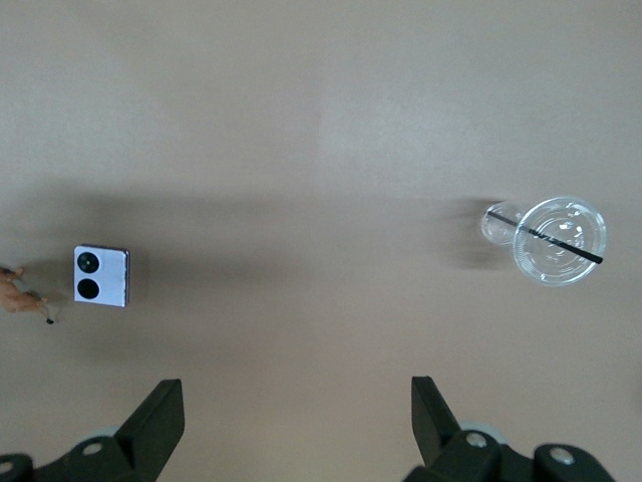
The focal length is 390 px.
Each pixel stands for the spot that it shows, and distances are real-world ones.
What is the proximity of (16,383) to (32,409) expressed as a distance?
0.050 m

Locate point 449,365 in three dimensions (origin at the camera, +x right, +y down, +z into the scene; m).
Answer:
(0.193, 0.187, 0.591)

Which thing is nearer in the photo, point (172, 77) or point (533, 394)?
point (172, 77)

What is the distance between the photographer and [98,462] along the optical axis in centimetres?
9.8

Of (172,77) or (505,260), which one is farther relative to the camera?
(505,260)

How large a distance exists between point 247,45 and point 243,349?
17.04 inches

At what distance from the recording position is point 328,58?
509 mm

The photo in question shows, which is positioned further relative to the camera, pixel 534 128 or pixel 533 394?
pixel 533 394

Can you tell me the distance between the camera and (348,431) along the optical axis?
0.618m

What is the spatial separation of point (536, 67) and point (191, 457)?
77.7 cm

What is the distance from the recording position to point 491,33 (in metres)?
0.498

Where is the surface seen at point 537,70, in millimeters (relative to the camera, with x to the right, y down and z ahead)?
(281, -226, 506)

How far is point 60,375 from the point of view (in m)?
0.610

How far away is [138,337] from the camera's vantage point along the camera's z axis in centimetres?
59.5

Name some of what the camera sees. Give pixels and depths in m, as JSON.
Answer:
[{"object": "phone", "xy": [101, 276], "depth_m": 0.557}, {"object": "lion", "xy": [14, 291], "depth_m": 0.543}]

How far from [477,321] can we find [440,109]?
310 millimetres

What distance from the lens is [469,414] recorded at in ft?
1.992

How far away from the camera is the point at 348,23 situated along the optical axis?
1.640 ft
